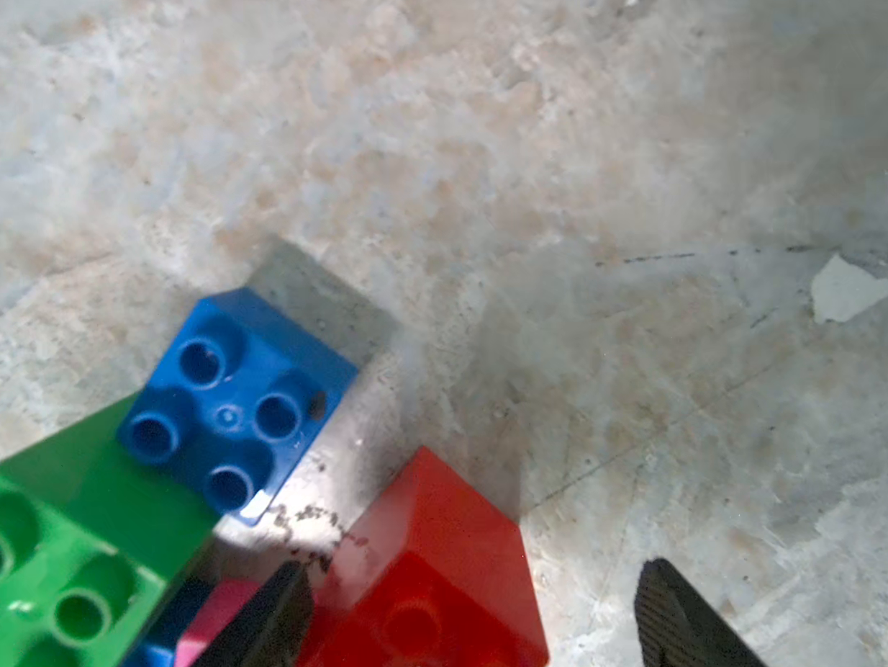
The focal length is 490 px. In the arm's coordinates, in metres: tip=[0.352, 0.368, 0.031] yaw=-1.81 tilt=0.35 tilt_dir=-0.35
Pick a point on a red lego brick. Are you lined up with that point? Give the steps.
Red lego brick: at (424, 650)
Spot straight below the gripper: (466, 588)
Gap right in the image ≈ -0.008 m
Gap up in the image ≈ 0.003 m
Image right, in the arm's axes = (cos(yaw), sin(yaw)) = (cos(-1.81), sin(-1.81)) = (-0.237, -0.972)
Image up, in the arm's axes = (-sin(yaw), cos(yaw)) = (0.972, -0.237)
Move = gap right × image right + gap up × image up = -0.008 × (-0.237, -0.972) + 0.003 × (0.972, -0.237) = (0.005, 0.007) m
New position = tip + move = (0.352, 0.368) + (0.005, 0.007) = (0.357, 0.375) m
Length of the move = √(0.005² + 0.007²) = 0.009 m
Lined up (within 0.02 m)? 0.009 < 0.02, so yes
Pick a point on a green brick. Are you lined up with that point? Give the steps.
Green brick: at (73, 539)
Spot straight below the gripper: (466, 588)
Gap right in the image ≈ -0.060 m
Gap up in the image ≈ 0.021 m
Image right, in the arm's axes = (cos(yaw), sin(yaw)) = (cos(-1.81), sin(-1.81)) = (-0.237, -0.972)
Image up, in the arm's axes = (-sin(yaw), cos(yaw)) = (0.972, -0.237)
Move = gap right × image right + gap up × image up = -0.060 × (-0.237, -0.972) + 0.021 × (0.972, -0.237) = (0.035, 0.053) m
New position = tip + move = (0.352, 0.368) + (0.035, 0.053) = (0.387, 0.421) m
Length of the move = √(0.035² + 0.053²) = 0.064 m
Lined up (within 0.02 m)? 0.064 ≥ 0.02, so no
